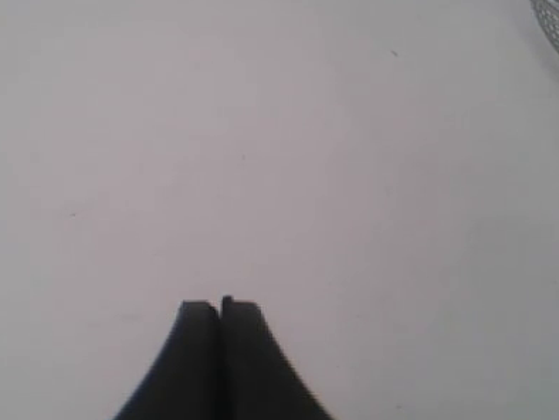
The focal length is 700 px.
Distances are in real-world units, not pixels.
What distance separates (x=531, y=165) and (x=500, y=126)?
29 millimetres

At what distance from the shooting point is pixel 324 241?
0.309 meters

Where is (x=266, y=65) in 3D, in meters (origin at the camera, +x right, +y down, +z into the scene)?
(-0.008, -0.084, 0.406)

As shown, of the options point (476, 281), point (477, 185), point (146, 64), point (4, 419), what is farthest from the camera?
point (146, 64)

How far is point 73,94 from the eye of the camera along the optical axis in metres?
0.392

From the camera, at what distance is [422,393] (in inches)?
10.19

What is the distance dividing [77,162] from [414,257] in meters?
0.172

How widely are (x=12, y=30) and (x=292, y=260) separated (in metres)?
0.272

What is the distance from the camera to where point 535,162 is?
343 millimetres

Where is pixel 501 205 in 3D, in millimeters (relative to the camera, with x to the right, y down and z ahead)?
(97, -3, 323)

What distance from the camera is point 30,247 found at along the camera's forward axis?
0.309 meters

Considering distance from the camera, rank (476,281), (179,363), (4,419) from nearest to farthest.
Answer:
(179,363) → (4,419) → (476,281)

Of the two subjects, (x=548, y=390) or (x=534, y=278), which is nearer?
(x=548, y=390)

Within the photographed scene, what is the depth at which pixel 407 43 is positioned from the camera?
41.7cm

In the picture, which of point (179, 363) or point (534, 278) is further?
point (534, 278)

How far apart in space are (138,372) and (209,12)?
0.269 m

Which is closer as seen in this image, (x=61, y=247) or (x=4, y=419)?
(x=4, y=419)

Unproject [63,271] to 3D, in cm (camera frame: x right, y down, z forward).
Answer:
(-9.4, 2.7, 29.9)

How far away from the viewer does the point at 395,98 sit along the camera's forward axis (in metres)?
0.380

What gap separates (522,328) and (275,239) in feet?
0.336

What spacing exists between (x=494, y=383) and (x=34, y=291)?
0.183 meters

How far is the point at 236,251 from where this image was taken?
0.305m

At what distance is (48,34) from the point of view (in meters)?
0.441
